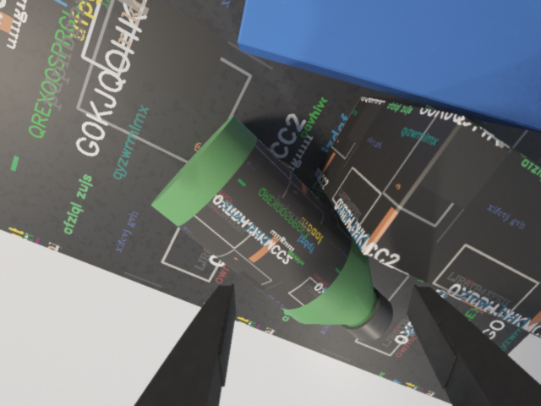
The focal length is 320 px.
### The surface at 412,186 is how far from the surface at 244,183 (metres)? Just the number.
0.06

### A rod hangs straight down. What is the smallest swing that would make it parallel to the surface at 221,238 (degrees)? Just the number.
70

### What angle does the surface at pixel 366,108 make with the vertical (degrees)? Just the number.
0

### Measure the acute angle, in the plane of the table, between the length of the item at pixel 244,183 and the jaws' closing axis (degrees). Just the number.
46

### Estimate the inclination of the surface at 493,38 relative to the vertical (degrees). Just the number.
90

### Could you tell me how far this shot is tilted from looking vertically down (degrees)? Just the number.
22

